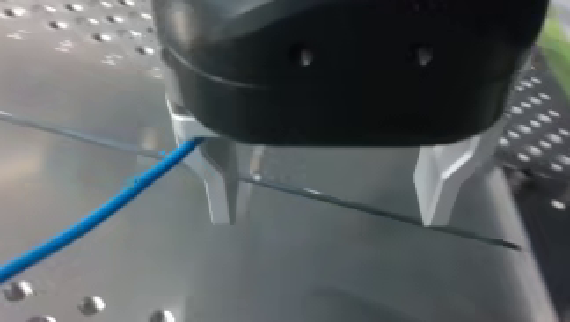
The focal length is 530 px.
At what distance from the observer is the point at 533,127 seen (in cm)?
31.1

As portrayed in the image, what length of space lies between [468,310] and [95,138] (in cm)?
15.1

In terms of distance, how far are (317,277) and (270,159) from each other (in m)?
0.059

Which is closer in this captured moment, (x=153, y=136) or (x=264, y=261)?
(x=264, y=261)

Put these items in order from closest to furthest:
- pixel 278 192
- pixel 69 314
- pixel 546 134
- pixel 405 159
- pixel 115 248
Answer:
pixel 69 314, pixel 115 248, pixel 278 192, pixel 405 159, pixel 546 134

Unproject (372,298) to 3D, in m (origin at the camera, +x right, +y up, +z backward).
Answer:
(0.030, -0.047, -0.181)

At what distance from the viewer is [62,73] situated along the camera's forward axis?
225 mm

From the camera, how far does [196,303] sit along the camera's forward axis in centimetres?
16.0

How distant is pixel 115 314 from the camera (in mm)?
150

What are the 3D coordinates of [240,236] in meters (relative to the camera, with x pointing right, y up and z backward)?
(-0.016, -0.026, -0.185)

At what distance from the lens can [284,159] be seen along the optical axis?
22.4 centimetres

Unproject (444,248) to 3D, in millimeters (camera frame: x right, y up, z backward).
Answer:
(63, -35, -211)

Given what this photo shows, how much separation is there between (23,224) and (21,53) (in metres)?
0.094

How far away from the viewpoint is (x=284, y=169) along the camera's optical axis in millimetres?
219

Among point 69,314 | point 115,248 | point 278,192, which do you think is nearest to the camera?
point 69,314

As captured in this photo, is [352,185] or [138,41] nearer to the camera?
[352,185]

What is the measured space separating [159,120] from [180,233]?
2.37 inches

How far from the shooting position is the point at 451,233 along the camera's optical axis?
219 mm

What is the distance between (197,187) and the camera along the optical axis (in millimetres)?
197

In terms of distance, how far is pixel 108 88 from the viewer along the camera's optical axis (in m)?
0.225

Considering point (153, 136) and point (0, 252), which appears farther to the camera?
point (153, 136)

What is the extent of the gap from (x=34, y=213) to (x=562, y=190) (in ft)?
0.765

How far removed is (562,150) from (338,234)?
0.570ft
